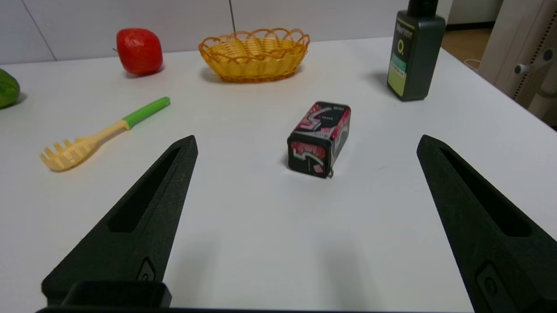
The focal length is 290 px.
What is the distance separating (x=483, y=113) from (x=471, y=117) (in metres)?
0.021

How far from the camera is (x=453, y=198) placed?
0.297ft

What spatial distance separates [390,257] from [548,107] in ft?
5.591

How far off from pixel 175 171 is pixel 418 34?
1.110 feet

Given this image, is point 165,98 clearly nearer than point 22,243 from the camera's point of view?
No

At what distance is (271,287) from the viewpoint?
0.202m

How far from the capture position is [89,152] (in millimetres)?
348

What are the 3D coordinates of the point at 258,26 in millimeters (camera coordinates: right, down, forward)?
(-41, -267, 592)

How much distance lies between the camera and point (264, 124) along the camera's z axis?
375 mm

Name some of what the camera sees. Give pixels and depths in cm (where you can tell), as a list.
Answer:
- printed black box (320, 138): 25.9 cm
- yellow basket (254, 55)

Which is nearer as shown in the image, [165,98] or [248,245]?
[248,245]

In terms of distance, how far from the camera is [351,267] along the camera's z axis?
0.687 ft

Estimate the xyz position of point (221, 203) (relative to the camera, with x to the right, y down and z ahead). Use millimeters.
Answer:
(-53, 43, 270)

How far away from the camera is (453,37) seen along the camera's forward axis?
9.054 feet

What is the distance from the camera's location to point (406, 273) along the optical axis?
0.202 metres

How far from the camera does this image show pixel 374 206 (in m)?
0.253

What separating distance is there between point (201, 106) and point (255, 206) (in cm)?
22.4
